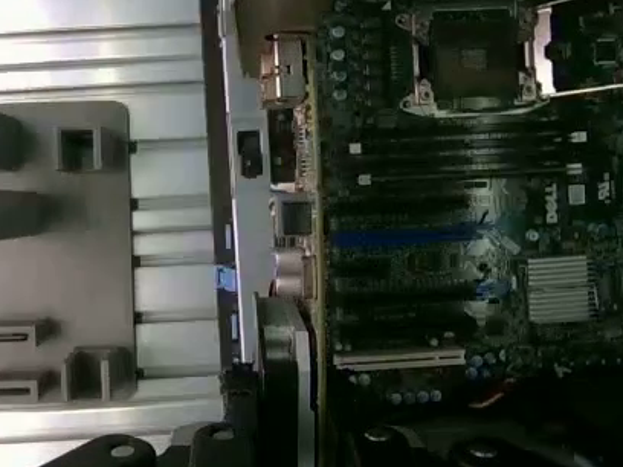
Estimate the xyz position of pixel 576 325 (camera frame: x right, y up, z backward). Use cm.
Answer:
(18.2, -6.3, -43.4)

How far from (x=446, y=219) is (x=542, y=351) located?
115 mm

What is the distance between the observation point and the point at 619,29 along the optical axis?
0.426 m

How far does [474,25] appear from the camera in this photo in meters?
0.412

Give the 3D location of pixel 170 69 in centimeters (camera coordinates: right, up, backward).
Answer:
(-9.9, 11.5, -41.0)

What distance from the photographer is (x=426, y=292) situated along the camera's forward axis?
42.0 cm

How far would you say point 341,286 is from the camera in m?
0.413

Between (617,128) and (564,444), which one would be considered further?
(617,128)

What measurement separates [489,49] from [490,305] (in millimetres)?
174

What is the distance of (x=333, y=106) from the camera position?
40.5 centimetres

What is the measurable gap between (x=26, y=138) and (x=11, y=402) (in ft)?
0.589

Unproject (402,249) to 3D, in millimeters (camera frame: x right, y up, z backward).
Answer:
(61, -11, -416)

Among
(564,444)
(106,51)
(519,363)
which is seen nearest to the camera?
(564,444)

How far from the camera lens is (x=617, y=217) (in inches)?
17.07

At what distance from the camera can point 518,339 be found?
16.94 inches

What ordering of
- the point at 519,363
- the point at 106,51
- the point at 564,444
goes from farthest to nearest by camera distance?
the point at 519,363, the point at 106,51, the point at 564,444

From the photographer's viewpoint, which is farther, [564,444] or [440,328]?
[440,328]

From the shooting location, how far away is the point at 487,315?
426 mm

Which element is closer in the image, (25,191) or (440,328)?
(25,191)

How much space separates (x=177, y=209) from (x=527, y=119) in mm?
248

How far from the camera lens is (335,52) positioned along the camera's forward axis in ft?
1.297

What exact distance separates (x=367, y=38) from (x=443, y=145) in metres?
0.088

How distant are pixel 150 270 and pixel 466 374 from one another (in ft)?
0.748
